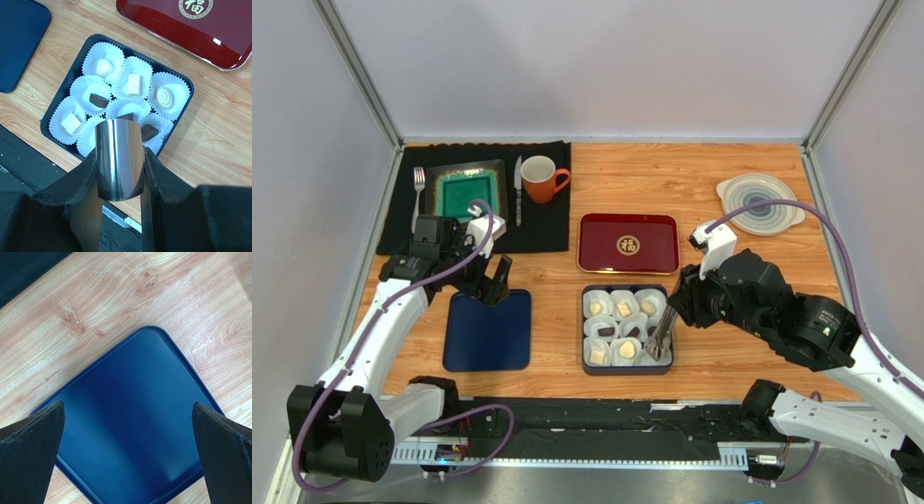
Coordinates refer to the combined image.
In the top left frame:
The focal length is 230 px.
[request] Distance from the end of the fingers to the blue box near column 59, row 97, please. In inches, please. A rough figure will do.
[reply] 10 inches
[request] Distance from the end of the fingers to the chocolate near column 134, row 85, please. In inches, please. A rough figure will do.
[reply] 9 inches
